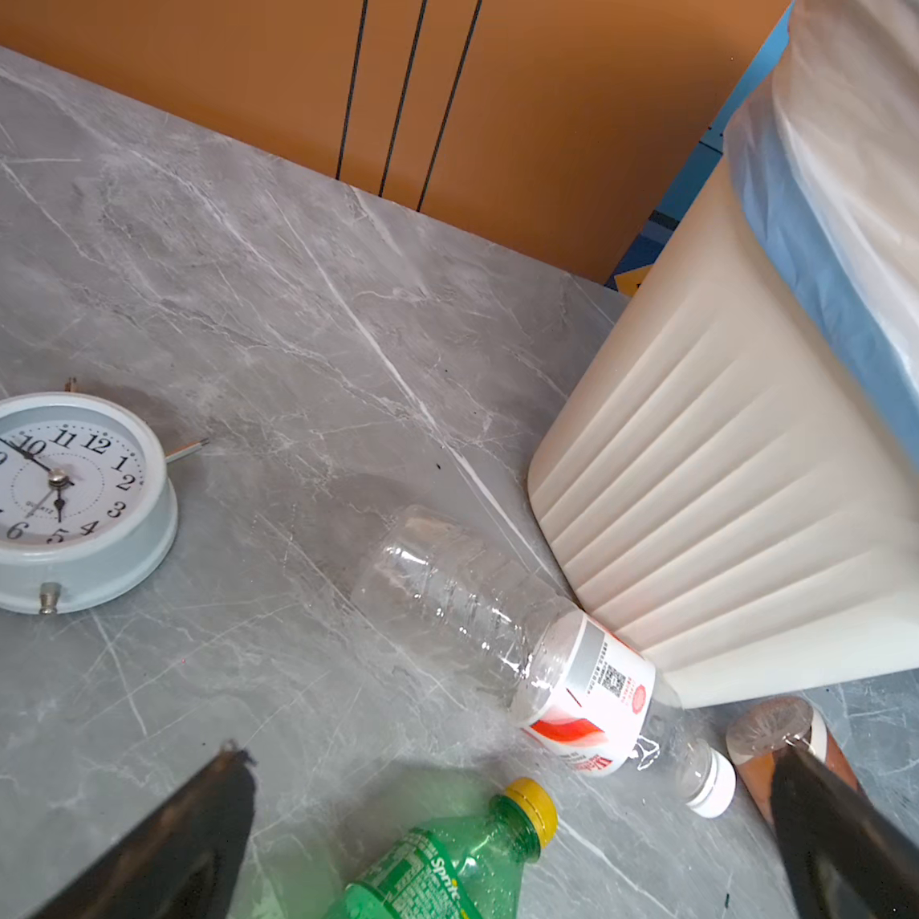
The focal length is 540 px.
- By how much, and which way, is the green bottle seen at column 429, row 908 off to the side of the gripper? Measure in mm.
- Centering the tool tip on the green bottle seen at column 429, row 908 calls for a sideways translation of 31 mm to the left.
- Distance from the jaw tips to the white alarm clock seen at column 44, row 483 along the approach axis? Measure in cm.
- Only counting the approach direction, the white alarm clock seen at column 44, row 483 is forward of the fingertip plane by 14.9 cm.
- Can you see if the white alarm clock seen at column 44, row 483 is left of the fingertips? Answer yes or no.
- yes
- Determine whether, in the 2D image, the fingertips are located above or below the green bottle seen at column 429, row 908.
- The fingertips appear above the green bottle seen at column 429, row 908 in the 2D image.
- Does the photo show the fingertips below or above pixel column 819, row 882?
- The fingertips appear above pixel column 819, row 882 in the photo.
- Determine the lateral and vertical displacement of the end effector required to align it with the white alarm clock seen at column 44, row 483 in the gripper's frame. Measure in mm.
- The in-plane displacement from the gripper axis to the white alarm clock seen at column 44, row 483 amounts to 202 mm to the left and 22 mm down.
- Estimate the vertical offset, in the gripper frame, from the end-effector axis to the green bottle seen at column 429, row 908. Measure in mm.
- The up/down move of the end effector in its own frame that lines it up with the green bottle seen at column 429, row 908 is 143 mm down.
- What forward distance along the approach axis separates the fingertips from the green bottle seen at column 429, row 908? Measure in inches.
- Depth-wise, along the approach, the green bottle seen at column 429, row 908 lies in front of the fingers by 2.1 in.
